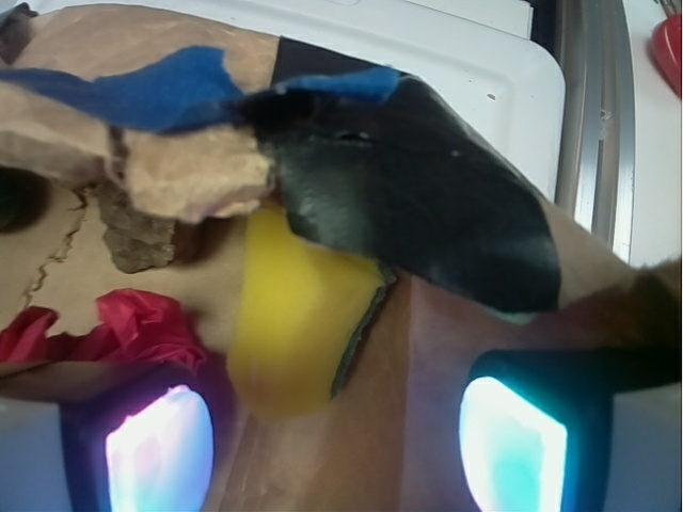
1. From the camera, how far is the spot at (485, 62), in cm? Digits only.
16.3
2. From the camera, how far is the spot at (670, 242), in cm? Digits only.
17.2
3. From the camera, how far is the spot at (622, 190), in cm? Digits only.
14.9
4. From the camera, how far is the spot at (185, 306), in cm? Digits only.
12.8
5. From the camera, how far is the spot at (16, 224), in cm? Digits only.
13.4
6. From the camera, how far is the spot at (551, 131), in cm? Digits only.
15.6
7. Compute the depth of the spot at (521, 148) in camera coordinates. In cm, please. Digits only.
15.3
8. How far off is the spot at (16, 224) from the spot at (622, 190), in cm? Digits only.
26.3
